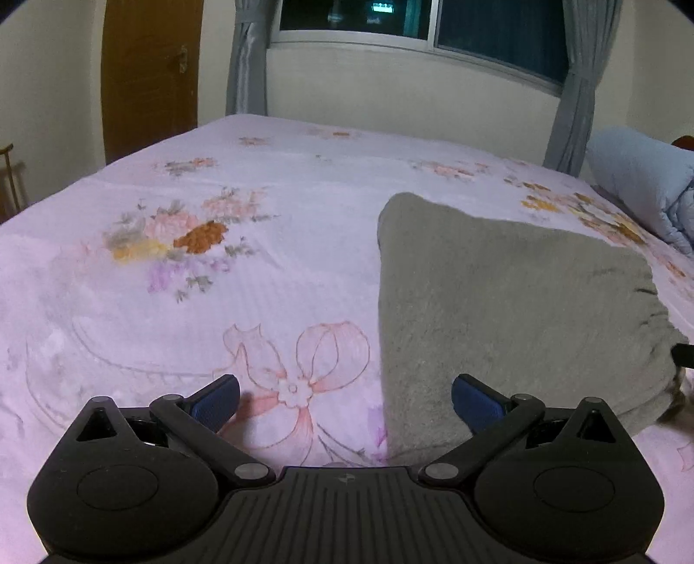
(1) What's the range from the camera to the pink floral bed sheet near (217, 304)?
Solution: It's about 0.235 m away.
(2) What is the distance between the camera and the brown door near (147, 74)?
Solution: Roughly 1.326 m.
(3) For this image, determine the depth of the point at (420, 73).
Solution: Looks like 1.291 m.
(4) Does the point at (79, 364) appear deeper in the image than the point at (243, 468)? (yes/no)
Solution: yes
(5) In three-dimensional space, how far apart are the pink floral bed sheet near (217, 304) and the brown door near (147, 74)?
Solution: Somewhere around 2.091 m.
